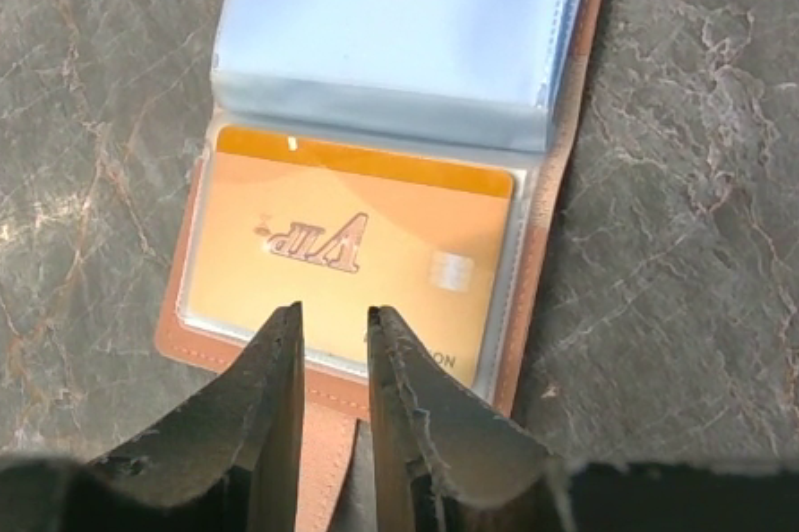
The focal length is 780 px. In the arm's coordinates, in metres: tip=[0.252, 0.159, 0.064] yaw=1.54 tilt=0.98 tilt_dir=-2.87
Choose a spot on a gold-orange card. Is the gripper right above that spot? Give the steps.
Gold-orange card: at (343, 226)
Where the gripper would land: (425, 303)
Error right in the picture ≈ -0.019 m
Error up in the picture ≈ 0.019 m
Picture right, in the arm's axes = (cos(yaw), sin(yaw)) = (cos(1.54), sin(1.54)) = (0.031, 1.000)
Picture up, in the arm's axes = (-sin(yaw), cos(yaw)) = (-1.000, 0.031)
Move = error right × picture right + error up × picture up = -0.019 × (0.031, 1.000) + 0.019 × (-1.000, 0.031) = (-0.020, -0.018) m
Goal = tip + move = (0.252, 0.159) + (-0.020, -0.018) = (0.232, 0.141) m
Distance to move = √((-0.020)² + (-0.018)²) = 0.027 m
Lined up (within 0.02 m)? 0.027 ≥ 0.02, so no
